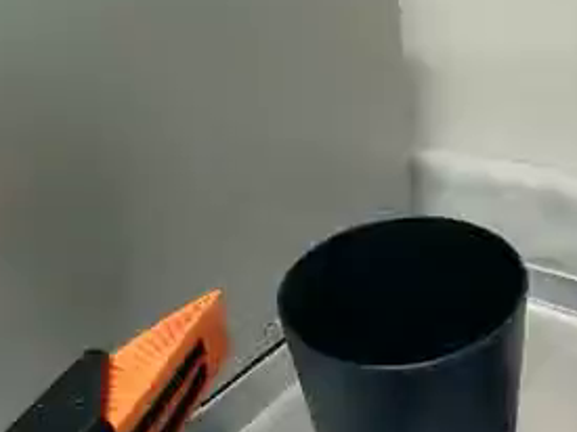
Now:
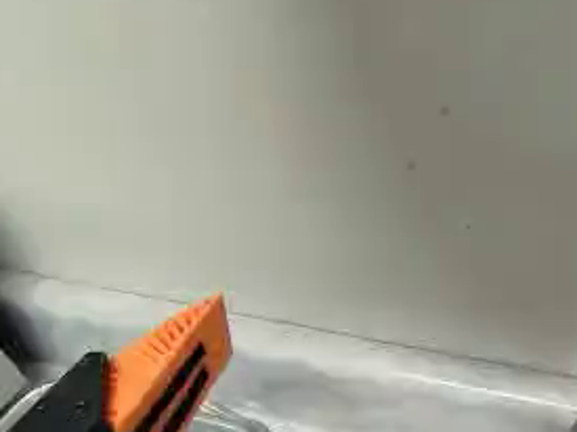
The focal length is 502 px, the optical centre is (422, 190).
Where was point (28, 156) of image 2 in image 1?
out of view
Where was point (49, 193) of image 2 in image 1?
[499, 42]
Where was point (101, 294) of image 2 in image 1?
[498, 160]
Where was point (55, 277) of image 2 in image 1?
[448, 146]
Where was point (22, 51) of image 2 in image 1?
out of view
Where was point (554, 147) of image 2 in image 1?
out of view
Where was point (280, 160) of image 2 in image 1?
out of view
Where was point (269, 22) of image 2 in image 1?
out of view
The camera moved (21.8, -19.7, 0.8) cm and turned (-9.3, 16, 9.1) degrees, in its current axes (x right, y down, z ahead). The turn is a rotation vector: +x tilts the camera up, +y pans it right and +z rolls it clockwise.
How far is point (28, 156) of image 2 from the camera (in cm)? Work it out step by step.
In image 1: out of view, so can't triangulate
Depth ≈ 37.5 cm
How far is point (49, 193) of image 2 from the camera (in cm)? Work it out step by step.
In image 1: (499, 42)
Lens distortion: small
Corrected for the turn = (499, 42) rotated by (9.3, -16, -9.1) degrees = (326, -52)
Parallax in x = 326 − 49 = 277 px
Pixels from centre = 326 − 422 = -96 px
Depth = (focal length × move right − pixels from centre × move ahead) ÷ parallax = (502 × 21.8 − (-96) × 0.8) ÷ 277 = (10943.6 − (-76.8)) ÷ 277 = 11020.4 ÷ 277 = 39.8 cm
